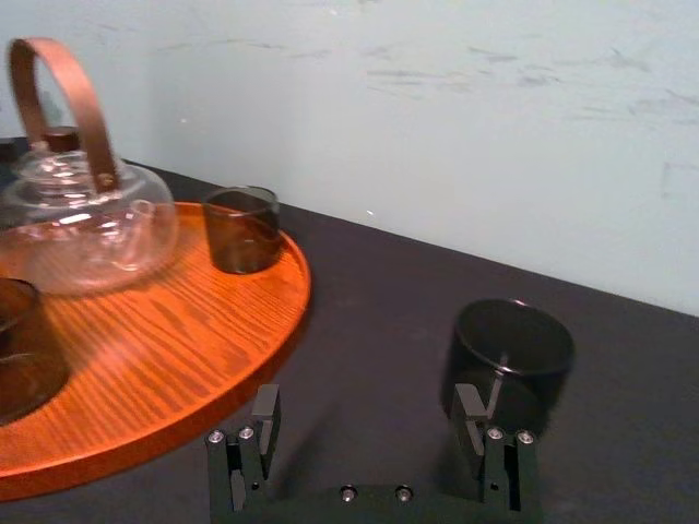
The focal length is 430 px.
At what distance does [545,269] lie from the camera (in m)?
0.418

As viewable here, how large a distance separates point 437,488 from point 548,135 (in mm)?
299

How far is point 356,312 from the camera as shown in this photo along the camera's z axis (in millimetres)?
351

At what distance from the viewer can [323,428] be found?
252mm

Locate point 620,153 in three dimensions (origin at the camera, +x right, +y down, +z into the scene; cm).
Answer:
(21.9, -9.4, 34.6)

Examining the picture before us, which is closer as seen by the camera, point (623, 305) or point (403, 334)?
point (403, 334)

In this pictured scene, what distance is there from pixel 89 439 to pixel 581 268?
408 mm

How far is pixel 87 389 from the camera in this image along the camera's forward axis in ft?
0.885

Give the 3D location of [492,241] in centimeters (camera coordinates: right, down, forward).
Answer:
(14.2, -2.7, 43.4)

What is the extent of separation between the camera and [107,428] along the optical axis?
0.245 m

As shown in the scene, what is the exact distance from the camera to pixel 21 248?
1.062ft

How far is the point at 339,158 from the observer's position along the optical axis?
48.7cm

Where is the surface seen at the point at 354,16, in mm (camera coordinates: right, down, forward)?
(2, -242, 410)

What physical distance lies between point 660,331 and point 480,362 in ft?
0.689

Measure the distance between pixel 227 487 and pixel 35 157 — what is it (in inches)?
13.52

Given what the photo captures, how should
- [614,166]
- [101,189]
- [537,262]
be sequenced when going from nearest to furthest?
[101,189] → [614,166] → [537,262]

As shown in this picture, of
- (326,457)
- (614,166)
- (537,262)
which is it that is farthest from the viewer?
(537,262)

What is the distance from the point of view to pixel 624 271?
38.2cm

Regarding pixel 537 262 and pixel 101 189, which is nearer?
pixel 101 189

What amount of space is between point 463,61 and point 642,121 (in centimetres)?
15.2

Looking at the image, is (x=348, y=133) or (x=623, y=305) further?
(x=348, y=133)

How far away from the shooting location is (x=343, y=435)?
0.812ft

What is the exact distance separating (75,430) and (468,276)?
0.323 metres
